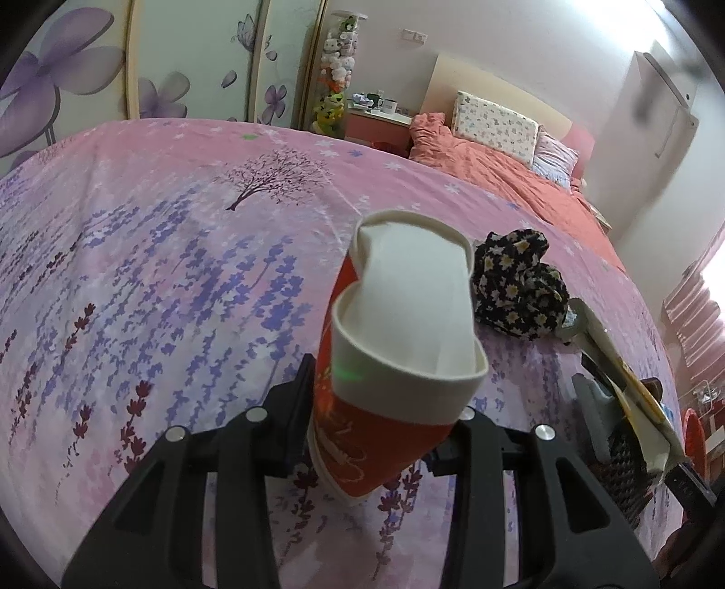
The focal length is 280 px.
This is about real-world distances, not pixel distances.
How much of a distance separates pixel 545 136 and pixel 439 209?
7.005ft

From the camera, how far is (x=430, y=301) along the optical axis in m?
0.067

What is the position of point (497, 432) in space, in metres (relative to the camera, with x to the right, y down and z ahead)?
(0.039, 0.039, 0.067)

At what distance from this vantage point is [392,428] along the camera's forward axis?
6.1 centimetres

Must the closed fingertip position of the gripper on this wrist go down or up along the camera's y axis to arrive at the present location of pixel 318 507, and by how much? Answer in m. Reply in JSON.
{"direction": "down", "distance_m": 0.051}

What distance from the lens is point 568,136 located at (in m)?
1.479

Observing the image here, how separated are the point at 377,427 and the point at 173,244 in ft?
0.573

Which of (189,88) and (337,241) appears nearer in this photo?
(337,241)

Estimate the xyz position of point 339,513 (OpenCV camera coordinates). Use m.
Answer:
(-0.009, 0.089, 0.088)

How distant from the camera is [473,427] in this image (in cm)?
6.9

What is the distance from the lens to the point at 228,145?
269mm

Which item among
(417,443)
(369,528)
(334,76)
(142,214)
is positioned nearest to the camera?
(417,443)

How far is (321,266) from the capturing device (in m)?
0.174

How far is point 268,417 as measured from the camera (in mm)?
72

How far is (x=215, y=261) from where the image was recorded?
0.512 feet

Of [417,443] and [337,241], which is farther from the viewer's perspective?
[337,241]

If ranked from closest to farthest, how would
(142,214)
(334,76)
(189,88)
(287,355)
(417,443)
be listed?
(417,443), (287,355), (142,214), (189,88), (334,76)

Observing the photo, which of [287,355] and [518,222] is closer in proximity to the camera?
[287,355]

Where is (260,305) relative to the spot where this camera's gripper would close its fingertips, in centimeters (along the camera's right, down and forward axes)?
(-5.4, -3.0, 1.4)

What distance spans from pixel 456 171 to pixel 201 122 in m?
1.051

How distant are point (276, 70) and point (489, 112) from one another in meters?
1.388

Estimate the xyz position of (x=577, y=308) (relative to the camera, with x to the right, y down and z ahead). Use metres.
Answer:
(0.145, 0.008, 0.145)

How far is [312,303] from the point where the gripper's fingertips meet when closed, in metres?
0.047

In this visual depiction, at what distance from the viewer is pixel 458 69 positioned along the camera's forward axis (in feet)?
4.512

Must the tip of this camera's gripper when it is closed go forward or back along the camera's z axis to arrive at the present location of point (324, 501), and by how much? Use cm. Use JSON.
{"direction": "back", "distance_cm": 4.0}

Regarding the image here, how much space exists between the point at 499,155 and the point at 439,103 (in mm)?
570

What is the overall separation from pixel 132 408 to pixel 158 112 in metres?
0.972
